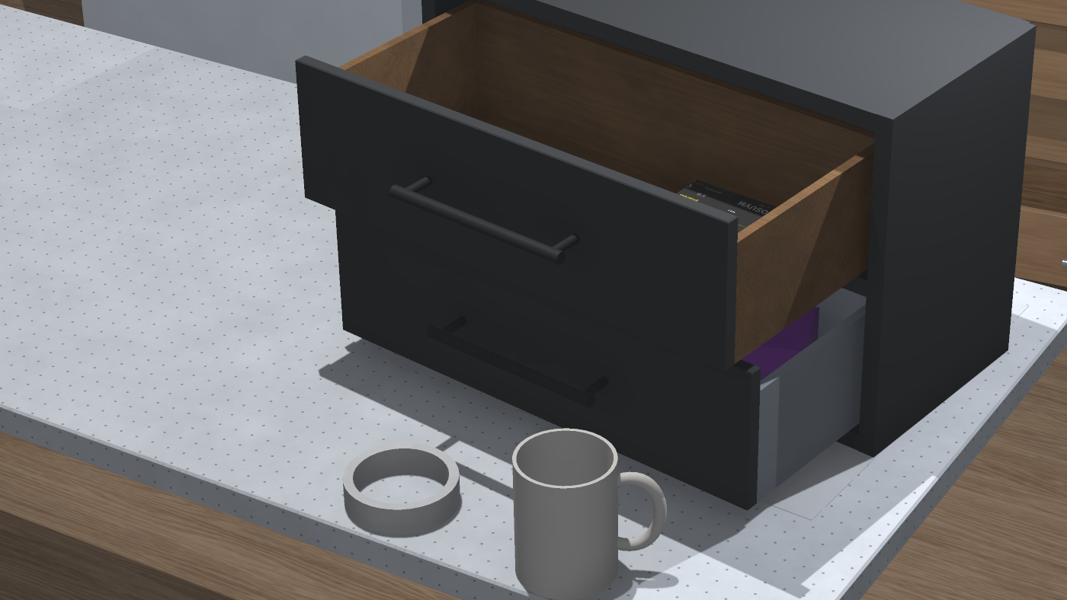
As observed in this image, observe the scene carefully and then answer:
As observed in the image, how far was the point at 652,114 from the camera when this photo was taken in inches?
87.01

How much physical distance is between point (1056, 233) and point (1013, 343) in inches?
67.22

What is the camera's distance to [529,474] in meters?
2.025

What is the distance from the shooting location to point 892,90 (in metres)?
2.043

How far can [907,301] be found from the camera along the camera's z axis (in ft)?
6.944

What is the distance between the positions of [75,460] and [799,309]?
1.868m

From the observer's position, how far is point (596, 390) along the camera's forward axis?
2.105m

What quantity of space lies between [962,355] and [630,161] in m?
0.321

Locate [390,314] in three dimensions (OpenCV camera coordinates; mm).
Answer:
(-121, 13, 2259)

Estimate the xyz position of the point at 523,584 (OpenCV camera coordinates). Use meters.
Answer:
(-0.007, 0.215, 2.021)

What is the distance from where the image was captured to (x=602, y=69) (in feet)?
7.303

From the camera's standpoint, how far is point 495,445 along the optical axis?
2186 mm

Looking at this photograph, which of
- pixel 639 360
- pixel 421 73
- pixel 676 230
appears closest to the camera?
pixel 676 230

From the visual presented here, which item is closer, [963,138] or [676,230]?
[676,230]

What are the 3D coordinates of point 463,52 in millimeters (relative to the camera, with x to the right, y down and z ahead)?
(-61, -213, 2299)

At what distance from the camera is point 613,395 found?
2.117 metres

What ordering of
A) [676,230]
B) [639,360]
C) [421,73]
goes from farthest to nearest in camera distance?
1. [421,73]
2. [639,360]
3. [676,230]

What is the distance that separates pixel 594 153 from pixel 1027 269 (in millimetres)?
1883

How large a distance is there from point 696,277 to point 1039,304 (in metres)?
0.521

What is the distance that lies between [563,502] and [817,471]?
27.6 centimetres

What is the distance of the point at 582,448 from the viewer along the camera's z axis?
2.024 m

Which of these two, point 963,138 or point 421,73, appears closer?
point 963,138
